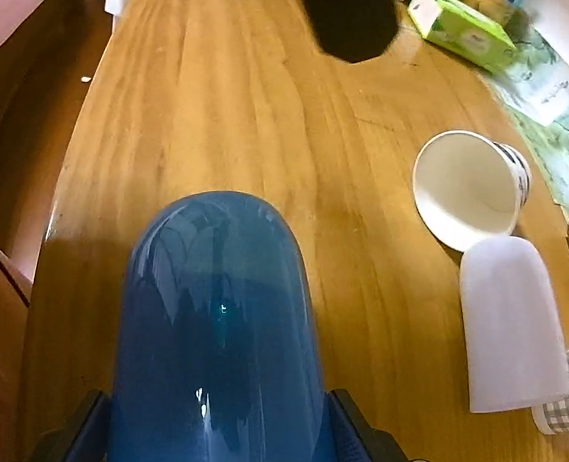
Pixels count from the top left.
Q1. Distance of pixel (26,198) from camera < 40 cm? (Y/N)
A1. N

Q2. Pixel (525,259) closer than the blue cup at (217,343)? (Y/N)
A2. N

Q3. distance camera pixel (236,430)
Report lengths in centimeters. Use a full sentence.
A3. Pixel (236,430) appears at a camera distance of 8.0 cm.

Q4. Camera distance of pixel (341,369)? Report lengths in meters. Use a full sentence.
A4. The camera is separated from pixel (341,369) by 0.164 m.

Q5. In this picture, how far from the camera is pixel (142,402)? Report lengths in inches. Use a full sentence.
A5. The distance between the lens and pixel (142,402) is 3.3 in.

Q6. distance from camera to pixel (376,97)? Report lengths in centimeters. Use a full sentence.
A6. The camera sees pixel (376,97) at a depth of 28.9 cm.

